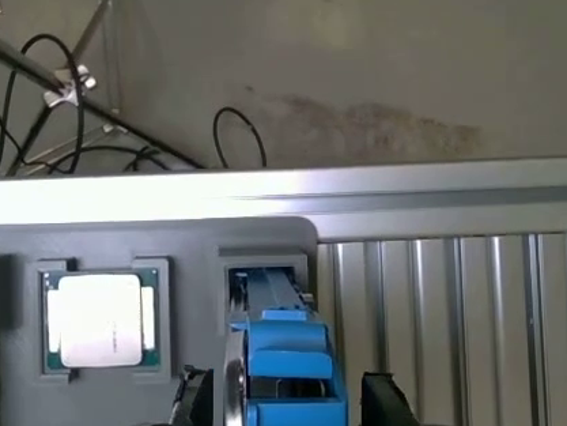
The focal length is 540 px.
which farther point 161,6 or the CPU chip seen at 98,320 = point 161,6
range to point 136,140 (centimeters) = 104.5
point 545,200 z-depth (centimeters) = 28.0
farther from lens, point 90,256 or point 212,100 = point 212,100
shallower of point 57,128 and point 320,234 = point 320,234
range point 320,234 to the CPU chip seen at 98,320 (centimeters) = 11.3
